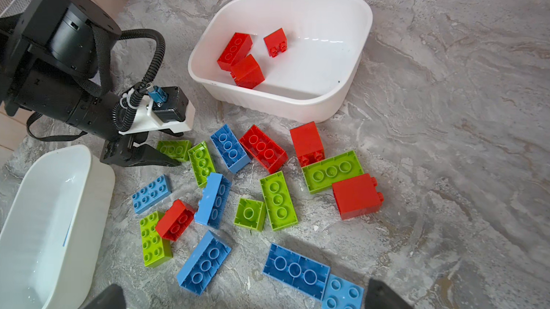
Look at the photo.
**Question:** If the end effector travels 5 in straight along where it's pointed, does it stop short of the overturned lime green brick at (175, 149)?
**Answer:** yes

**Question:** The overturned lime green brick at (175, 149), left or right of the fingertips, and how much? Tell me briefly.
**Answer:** From here, 4.0 in to the left.

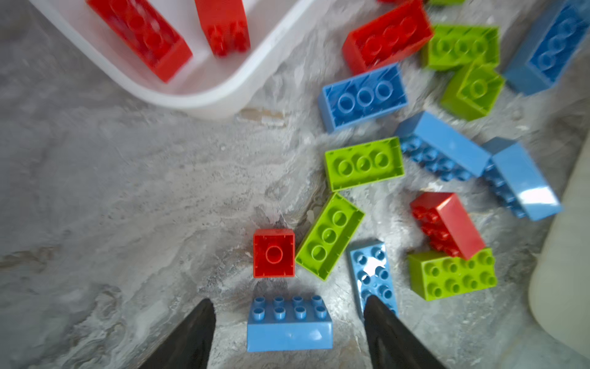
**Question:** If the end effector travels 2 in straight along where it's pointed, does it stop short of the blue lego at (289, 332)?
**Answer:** no

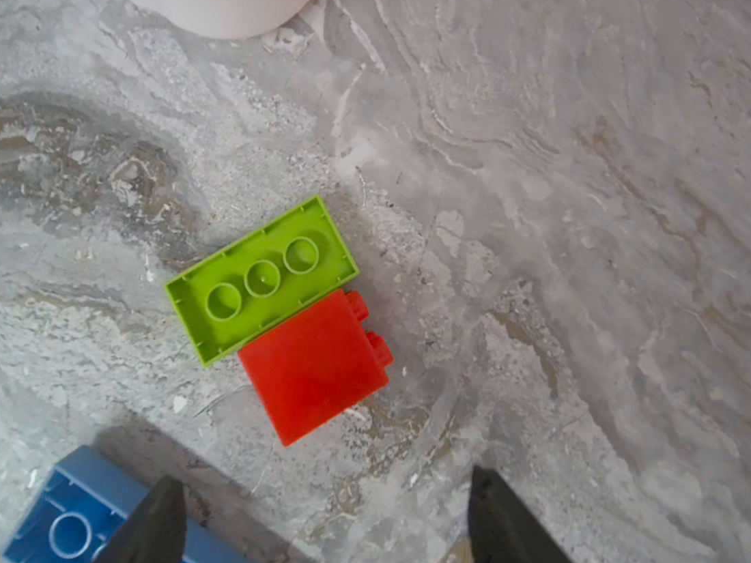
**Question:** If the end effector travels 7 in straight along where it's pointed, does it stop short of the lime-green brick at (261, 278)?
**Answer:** no

